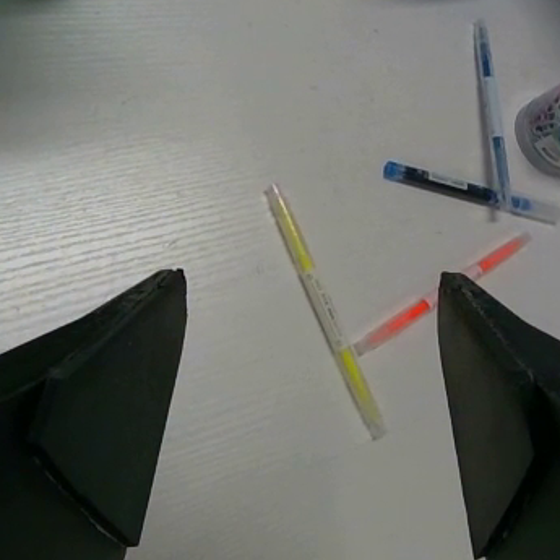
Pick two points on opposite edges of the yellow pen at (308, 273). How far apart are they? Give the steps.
True size ≈ 15.4 cm
Edges: (269, 186), (380, 436)
Apparent size = √((380 − 269)² + (436 − 186)²) = 274 px
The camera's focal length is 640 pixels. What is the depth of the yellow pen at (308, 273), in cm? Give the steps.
Depth = focal length × true size / apparent size = 640 × 15.4 / 274 = 36.0 cm
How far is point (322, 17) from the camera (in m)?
0.420
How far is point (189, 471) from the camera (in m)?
0.312
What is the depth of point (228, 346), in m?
0.336
